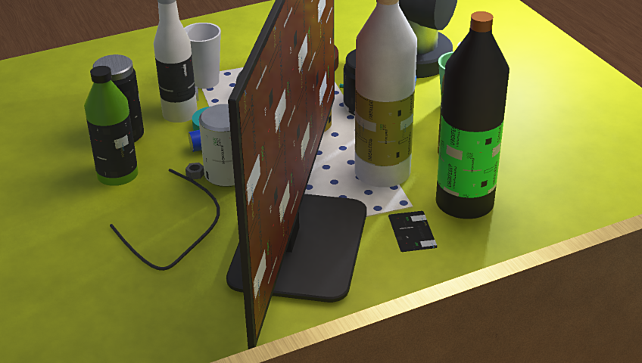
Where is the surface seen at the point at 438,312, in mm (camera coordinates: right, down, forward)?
(119, 133, 1012)

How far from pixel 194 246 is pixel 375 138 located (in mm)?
311

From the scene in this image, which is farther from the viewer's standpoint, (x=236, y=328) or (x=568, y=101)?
(x=568, y=101)

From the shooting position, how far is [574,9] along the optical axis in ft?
12.58

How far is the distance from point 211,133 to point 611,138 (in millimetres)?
658

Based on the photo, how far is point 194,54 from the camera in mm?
1732

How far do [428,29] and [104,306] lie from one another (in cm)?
78.3

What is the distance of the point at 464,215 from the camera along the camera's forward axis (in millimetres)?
1478

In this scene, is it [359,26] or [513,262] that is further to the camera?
[359,26]

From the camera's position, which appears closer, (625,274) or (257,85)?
(257,85)

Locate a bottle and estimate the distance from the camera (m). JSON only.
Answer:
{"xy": [110, 130], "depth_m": 1.497}

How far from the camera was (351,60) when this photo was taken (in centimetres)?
166.5

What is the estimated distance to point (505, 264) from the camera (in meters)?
1.04

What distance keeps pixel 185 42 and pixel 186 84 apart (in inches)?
2.90

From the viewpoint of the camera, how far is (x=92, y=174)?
1583 millimetres

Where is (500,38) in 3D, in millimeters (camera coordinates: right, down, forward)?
(344, -273, 1916)

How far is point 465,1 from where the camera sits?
2.04 meters

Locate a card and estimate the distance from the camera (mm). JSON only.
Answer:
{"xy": [412, 231], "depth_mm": 1459}

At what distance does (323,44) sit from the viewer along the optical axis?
1443 millimetres
